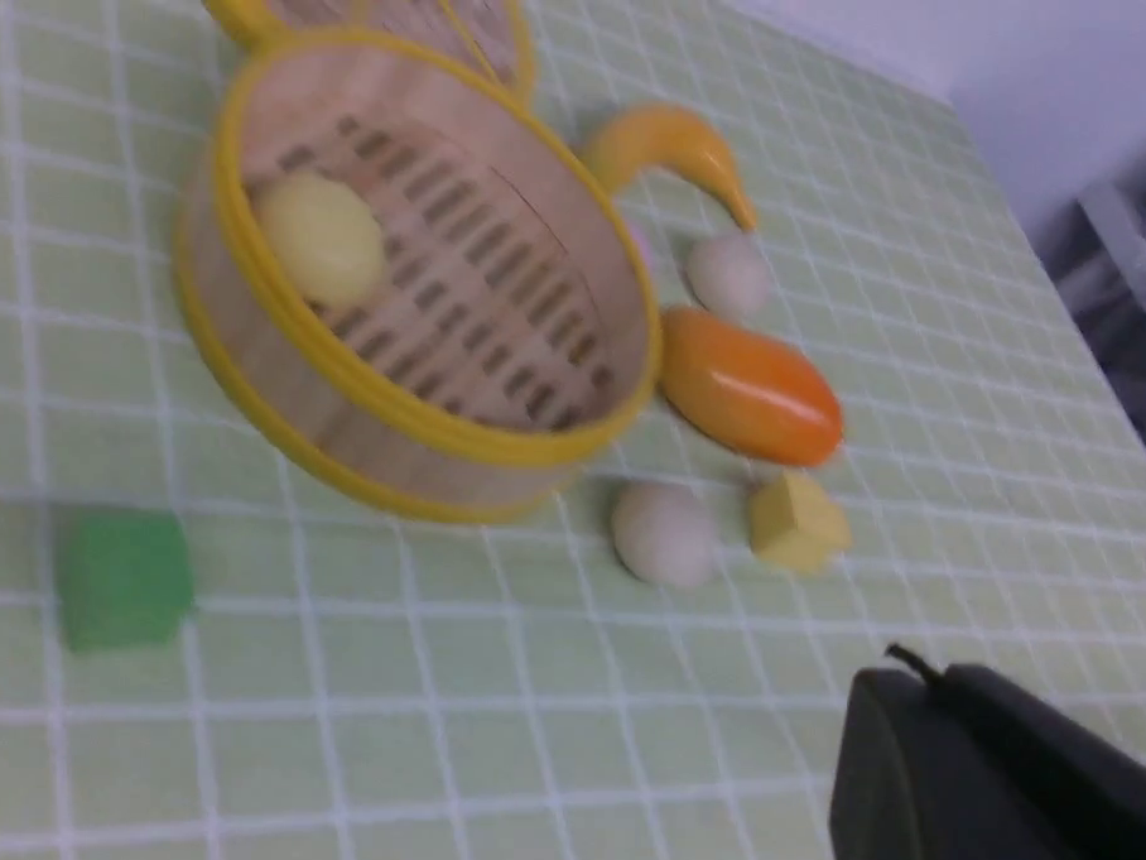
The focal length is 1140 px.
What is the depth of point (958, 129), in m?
1.183
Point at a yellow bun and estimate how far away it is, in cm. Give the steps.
Position in the image: (318, 225)
Opposite edges: (288, 175), (363, 301)
Size in the image = sqrt((363 - 288)^2 + (301 - 175)^2) = 147 px
Real size: about 6.2 cm
Depth = focal length * real size / size in the image = 1140 * 6.2 / 147 = 48.1 cm
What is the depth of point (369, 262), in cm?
49.4
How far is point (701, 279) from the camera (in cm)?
70.7
